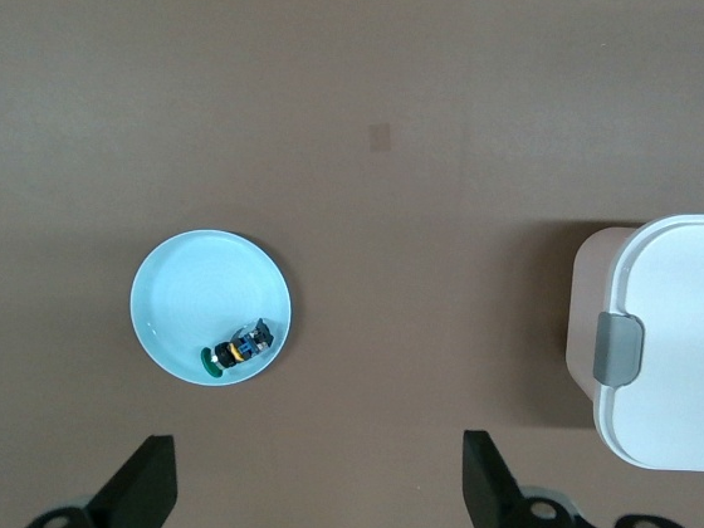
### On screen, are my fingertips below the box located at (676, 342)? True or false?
True

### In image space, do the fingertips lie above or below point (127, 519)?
Above

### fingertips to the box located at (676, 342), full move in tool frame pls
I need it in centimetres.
right: 29.5, down: 3.5, forward: 26.0

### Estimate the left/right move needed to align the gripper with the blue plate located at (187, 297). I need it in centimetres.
left: 18.2

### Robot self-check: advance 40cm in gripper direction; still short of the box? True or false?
False

